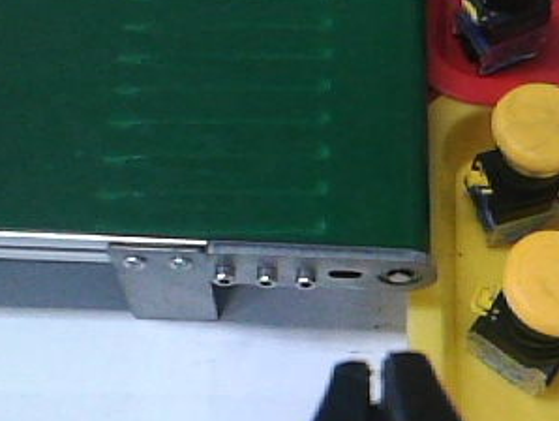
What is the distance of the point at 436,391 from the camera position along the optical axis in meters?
0.101

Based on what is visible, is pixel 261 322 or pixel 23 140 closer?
pixel 23 140

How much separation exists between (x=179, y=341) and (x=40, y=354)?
0.053 metres

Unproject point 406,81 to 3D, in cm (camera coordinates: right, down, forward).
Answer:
(4.9, -5.0, 35.4)

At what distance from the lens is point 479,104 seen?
15.45 inches

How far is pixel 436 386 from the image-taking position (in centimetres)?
10.3

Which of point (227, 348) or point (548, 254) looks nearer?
point (548, 254)

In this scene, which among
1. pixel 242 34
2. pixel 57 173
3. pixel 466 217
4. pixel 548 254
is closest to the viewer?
pixel 548 254

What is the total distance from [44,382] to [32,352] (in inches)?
0.53

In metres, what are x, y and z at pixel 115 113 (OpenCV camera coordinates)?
(-0.060, -0.036, 0.347)

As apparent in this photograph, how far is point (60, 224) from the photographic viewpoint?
12.88 inches

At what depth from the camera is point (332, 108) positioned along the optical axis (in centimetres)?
34.8

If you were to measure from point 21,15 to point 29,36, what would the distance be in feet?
0.034

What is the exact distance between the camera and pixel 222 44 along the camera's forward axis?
14.24 inches

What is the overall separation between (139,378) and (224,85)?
120mm

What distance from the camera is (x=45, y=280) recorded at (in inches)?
15.48

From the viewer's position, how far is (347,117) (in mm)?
347

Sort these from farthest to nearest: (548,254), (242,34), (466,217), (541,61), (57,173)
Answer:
(541,61) > (466,217) > (242,34) > (57,173) > (548,254)

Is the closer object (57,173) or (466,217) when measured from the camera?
(57,173)

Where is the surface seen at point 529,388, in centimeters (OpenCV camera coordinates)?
(9.8, 7.0, 35.9)

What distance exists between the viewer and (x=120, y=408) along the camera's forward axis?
1.209 feet

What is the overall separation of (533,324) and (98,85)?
181mm

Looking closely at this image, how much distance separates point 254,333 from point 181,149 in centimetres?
8.7
